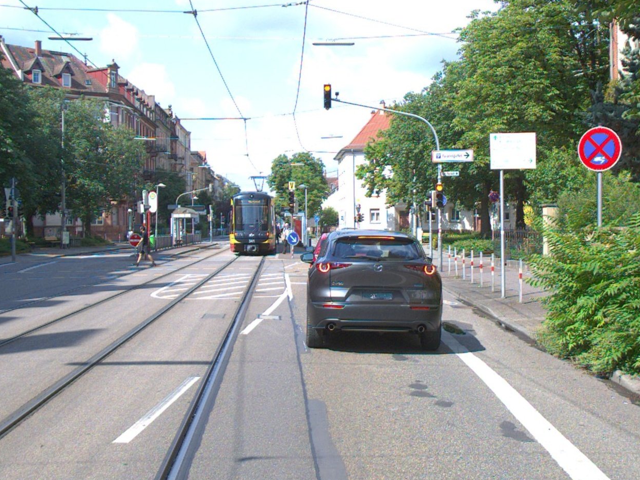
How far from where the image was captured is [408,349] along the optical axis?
10783 mm

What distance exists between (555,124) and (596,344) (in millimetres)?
28220

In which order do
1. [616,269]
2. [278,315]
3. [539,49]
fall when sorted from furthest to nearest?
[539,49], [278,315], [616,269]

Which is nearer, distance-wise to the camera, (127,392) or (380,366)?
(127,392)

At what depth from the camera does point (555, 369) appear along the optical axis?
9664mm

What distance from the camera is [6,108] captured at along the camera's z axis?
49950 mm

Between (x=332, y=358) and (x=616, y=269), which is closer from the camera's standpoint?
(x=616, y=269)

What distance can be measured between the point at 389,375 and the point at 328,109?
21882mm

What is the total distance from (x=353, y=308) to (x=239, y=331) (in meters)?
2.55

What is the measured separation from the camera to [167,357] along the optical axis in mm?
9998

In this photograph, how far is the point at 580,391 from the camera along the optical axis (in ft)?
27.6

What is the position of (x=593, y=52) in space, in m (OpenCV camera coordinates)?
(12.70, -8.29, 38.19)

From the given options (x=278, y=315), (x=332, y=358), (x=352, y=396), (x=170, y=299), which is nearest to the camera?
(x=352, y=396)

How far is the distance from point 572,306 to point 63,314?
932 cm

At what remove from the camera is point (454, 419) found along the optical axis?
22.9ft

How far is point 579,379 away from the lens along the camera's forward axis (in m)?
9.01

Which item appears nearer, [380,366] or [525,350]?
[380,366]

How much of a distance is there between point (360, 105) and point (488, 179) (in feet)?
75.1

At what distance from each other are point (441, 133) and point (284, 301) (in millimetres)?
32660

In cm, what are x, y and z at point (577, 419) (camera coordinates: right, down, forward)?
(218, 145, 702)

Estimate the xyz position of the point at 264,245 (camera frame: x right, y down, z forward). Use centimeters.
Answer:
(-312, 29, 4734)

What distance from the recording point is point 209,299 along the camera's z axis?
18.2 m

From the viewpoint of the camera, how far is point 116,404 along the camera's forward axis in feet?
24.0
